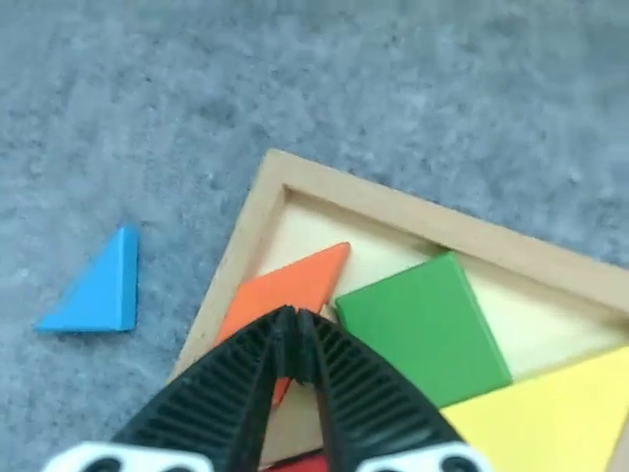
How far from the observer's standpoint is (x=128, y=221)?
152mm

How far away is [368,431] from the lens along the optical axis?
0.272 ft

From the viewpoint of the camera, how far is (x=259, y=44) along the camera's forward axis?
150mm

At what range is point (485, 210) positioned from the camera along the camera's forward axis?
0.124m

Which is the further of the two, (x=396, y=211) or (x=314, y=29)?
(x=314, y=29)

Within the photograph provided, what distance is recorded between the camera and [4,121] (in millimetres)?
174

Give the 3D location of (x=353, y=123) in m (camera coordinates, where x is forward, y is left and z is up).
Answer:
(0.137, -0.009, 0.035)

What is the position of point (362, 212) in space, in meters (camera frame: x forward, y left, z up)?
(0.125, -0.010, 0.007)

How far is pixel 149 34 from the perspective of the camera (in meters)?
0.162

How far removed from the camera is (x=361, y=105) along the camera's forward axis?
0.451ft

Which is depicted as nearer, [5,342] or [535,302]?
[535,302]

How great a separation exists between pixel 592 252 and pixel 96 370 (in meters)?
0.153

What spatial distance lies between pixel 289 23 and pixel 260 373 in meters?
0.113

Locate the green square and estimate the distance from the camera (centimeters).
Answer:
(423, 328), 11.4 centimeters

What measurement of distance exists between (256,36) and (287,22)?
12mm

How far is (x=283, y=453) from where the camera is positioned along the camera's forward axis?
120mm

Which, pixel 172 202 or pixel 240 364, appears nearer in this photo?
pixel 240 364

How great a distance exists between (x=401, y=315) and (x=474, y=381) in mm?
23
